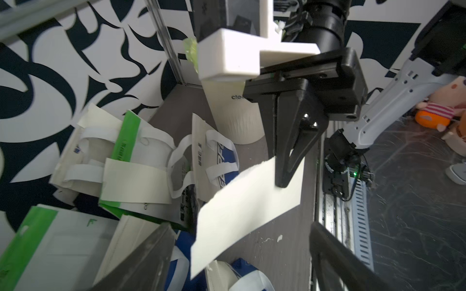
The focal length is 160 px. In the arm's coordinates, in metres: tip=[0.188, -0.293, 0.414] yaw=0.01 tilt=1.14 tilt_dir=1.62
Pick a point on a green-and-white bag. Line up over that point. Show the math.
Green-and-white bag: at (130, 133)
Going straight down, the gripper lands at: (241, 241)
Gap right in the picture ≈ -0.234 m
Gap up in the picture ≈ 0.199 m
Picture right, in the arm's axes = (cos(yaw), sin(yaw)) = (cos(0.01), sin(0.01)) = (1.000, 0.010)
Picture up, in the arm's axes = (-sin(yaw), cos(yaw)) = (-0.010, 1.000)
Move = gap right × picture right + gap up × picture up = -0.234 × (1.000, 0.010) + 0.199 × (-0.010, 1.000) = (-0.236, 0.197) m
Target = tip + move = (0.188, -0.293) + (-0.236, 0.197) = (-0.048, -0.096) m
Length of the move = √((-0.236)² + 0.197²) = 0.307 m
Lined up before moving (within 0.02 m)? 0.307 ≥ 0.02, so no
